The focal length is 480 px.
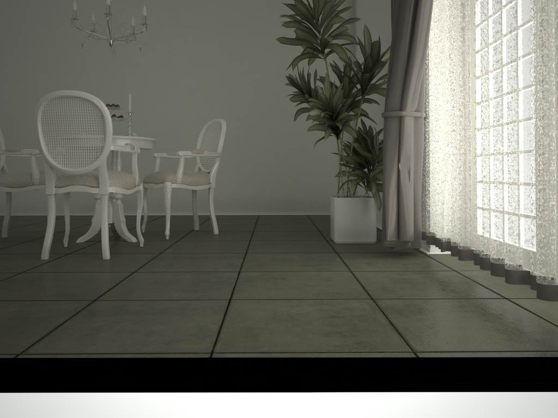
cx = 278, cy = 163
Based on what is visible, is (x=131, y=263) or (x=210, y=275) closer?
(x=210, y=275)

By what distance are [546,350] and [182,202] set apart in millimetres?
5190

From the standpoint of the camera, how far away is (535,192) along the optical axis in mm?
1839

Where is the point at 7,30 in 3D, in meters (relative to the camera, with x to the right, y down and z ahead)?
(-3.53, -1.74, 6.26)

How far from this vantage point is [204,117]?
6263 millimetres

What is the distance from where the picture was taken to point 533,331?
1.67m

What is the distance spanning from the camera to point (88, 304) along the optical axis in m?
2.01

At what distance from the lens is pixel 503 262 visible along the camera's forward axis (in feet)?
6.81

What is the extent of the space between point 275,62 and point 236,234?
9.25 ft

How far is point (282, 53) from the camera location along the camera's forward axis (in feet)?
20.6

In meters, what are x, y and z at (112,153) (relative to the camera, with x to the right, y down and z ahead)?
(-1.39, -0.09, 4.01)

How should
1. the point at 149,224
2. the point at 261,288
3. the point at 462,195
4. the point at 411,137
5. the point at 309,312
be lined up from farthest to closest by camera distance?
1. the point at 149,224
2. the point at 411,137
3. the point at 462,195
4. the point at 261,288
5. the point at 309,312

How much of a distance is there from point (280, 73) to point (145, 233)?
114 inches

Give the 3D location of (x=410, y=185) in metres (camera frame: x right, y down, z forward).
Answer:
(0.84, 0.14, 3.07)

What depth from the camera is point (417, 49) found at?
112 inches

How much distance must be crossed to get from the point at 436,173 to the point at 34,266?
2.45 m

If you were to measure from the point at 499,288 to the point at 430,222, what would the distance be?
30.1 inches

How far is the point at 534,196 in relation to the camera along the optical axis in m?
1.84

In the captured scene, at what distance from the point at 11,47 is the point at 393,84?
17.7ft

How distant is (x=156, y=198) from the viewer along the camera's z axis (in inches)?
246

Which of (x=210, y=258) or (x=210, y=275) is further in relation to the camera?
(x=210, y=258)

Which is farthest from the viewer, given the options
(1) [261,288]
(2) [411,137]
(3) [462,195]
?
(2) [411,137]

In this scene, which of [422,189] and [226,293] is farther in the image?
[422,189]
